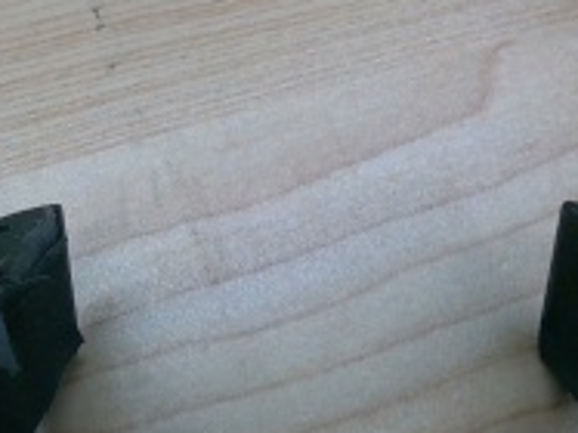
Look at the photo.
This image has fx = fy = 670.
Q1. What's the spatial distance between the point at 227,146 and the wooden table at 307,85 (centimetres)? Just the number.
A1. 2.0

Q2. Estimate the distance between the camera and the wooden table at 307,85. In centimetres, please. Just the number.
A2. 12.9

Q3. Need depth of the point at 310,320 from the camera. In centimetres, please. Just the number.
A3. 10.5

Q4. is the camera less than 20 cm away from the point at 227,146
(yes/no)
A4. yes

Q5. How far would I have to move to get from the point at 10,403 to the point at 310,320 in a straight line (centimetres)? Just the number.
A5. 4.8

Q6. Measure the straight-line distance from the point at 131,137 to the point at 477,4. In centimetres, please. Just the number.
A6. 7.5

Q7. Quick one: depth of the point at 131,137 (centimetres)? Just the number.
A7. 12.1

